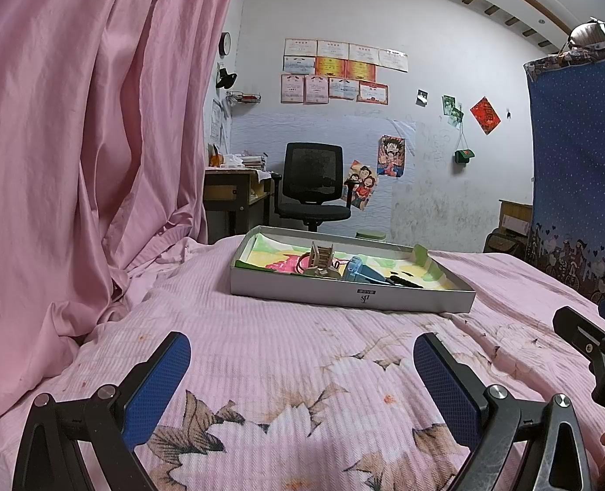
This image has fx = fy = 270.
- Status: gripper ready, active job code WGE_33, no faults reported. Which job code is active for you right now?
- The active job code is WGE_33.
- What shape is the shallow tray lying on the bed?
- The shallow tray is rectangular.
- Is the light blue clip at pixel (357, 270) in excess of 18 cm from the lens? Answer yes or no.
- yes
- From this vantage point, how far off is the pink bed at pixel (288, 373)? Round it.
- 17 cm
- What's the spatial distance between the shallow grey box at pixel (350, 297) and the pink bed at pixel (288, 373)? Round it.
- 16 cm
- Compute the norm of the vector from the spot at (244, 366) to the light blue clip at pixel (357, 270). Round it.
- 22 cm
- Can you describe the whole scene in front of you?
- You are looking across a bed with a pink floral cover, where a shallow grey tray holds a few small items on a colourful lining. A pink curtain hangs on the left and a dark blue one on the right. Behind the bed are a desk, a black office chair and a pale wall decorated with certificates and pictures.
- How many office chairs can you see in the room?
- You can see one office chair.
